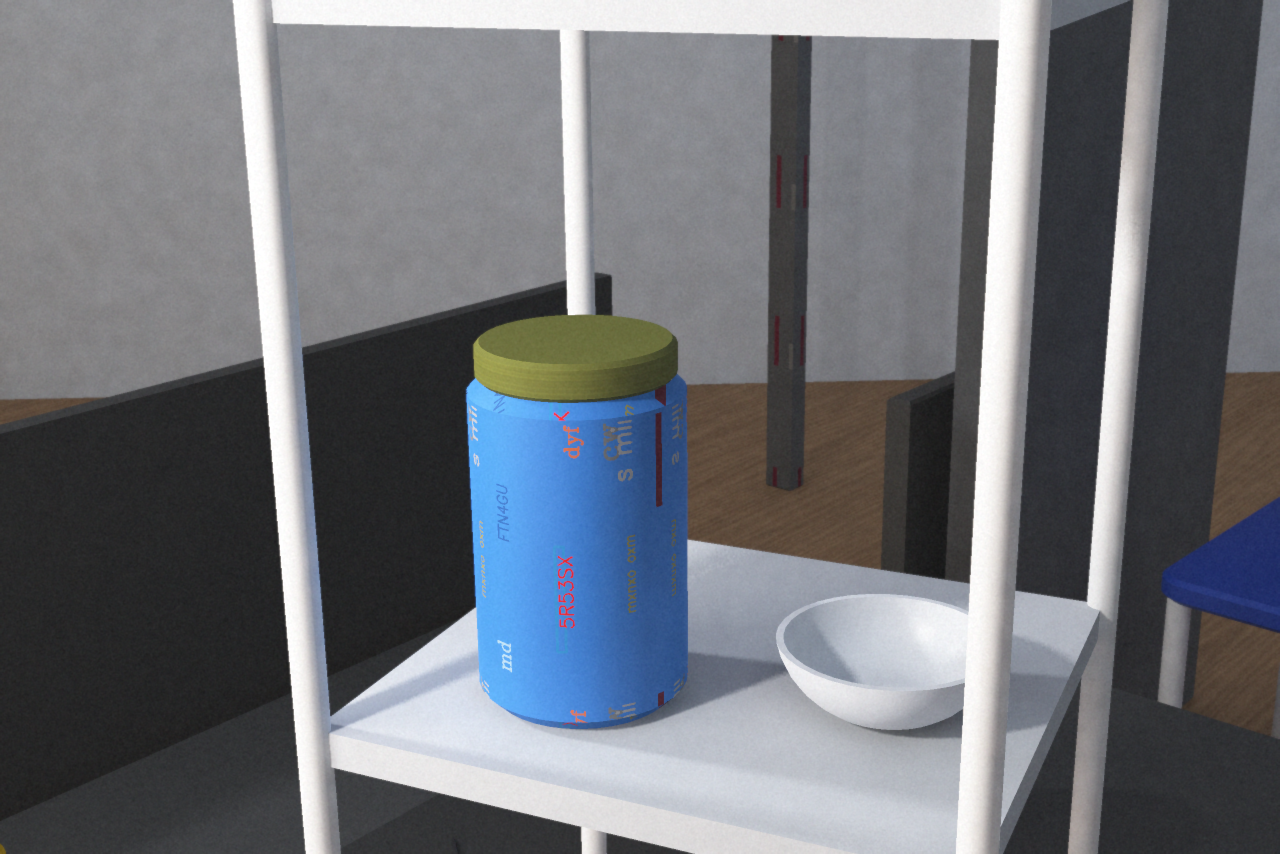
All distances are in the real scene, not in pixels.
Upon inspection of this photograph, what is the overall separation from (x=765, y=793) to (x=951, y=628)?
0.127m

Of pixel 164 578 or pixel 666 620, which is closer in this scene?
pixel 666 620

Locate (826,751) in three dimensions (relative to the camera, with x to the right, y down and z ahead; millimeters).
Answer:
(71, 124, 632)

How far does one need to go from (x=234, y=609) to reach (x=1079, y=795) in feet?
2.541

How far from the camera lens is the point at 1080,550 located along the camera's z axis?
7.152 feet

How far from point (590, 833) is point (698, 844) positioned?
1.099 ft

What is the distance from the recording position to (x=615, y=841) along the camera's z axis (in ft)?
3.707

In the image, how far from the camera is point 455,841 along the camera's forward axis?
3.701 feet

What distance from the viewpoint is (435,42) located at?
13.305 feet

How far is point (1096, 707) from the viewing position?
0.768 metres

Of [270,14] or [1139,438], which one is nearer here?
[270,14]

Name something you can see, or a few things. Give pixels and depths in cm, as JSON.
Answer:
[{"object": "bowl", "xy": [879, 657], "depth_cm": 69.2}]

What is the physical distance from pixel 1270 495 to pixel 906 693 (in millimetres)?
3138

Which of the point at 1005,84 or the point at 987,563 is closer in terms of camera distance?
the point at 1005,84

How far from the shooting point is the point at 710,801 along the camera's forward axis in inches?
23.56

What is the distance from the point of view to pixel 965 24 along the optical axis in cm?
47.0

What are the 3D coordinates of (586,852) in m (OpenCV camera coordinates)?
(-0.030, 0.237, 0.919)

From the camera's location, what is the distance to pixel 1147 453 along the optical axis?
7.510 feet
